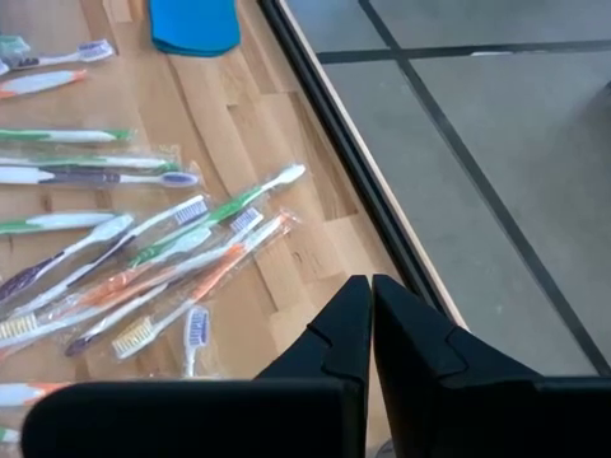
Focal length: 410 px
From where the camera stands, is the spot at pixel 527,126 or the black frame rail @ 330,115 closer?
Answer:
black frame rail @ 330,115
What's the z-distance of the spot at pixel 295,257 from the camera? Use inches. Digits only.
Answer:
15.3
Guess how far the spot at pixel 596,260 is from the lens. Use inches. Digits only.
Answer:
66.3
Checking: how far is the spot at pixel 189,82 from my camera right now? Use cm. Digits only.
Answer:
45.7
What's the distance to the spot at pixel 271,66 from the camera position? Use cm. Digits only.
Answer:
50.2
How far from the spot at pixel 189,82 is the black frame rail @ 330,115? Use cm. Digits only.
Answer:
15.7
